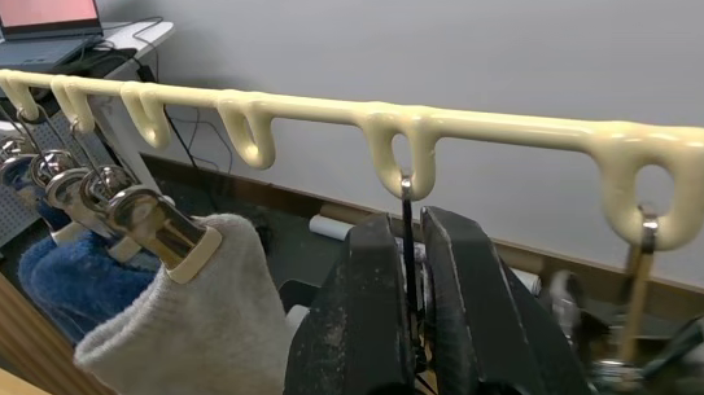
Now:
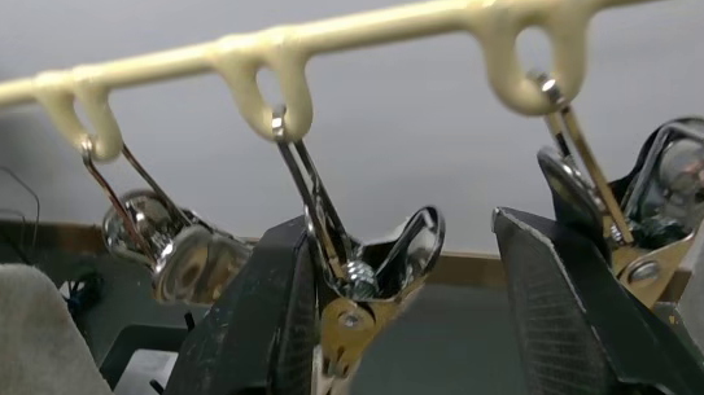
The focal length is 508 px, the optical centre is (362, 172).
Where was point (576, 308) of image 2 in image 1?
on the gripper
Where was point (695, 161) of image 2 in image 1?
moved
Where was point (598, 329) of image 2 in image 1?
on the gripper
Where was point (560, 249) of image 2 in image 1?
on the gripper
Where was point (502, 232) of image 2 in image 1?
on the gripper
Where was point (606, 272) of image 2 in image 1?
on the gripper
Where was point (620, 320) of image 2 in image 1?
on the gripper
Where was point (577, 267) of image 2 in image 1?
on the gripper
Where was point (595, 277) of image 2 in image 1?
on the gripper
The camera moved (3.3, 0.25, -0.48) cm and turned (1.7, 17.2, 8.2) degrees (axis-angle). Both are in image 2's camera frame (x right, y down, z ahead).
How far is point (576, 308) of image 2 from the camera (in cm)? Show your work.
Match in image 1: it moves with the camera, so can't triangulate
Depth: about 6.7 cm
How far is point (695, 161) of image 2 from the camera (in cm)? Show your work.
Match in image 1: it moved, so can't triangulate
Depth: about 8.7 cm
